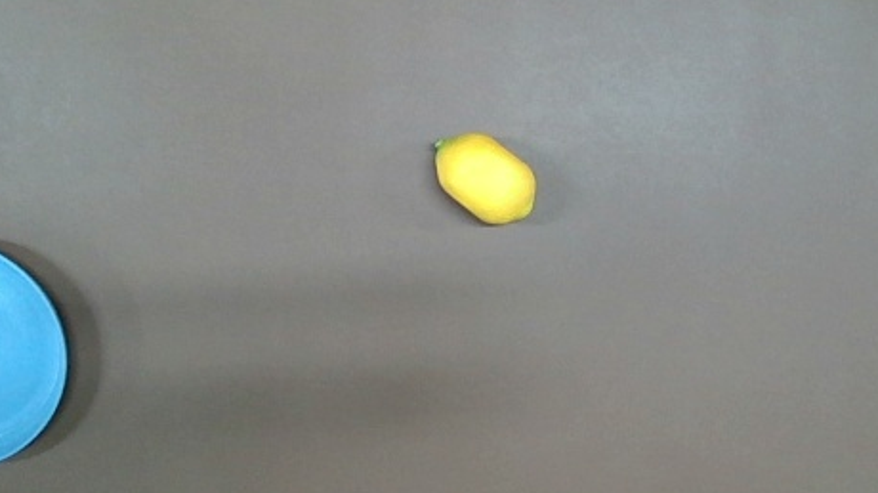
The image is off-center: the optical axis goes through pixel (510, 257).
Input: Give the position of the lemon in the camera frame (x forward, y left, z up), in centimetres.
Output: (57.5, 1.5, 5.8)
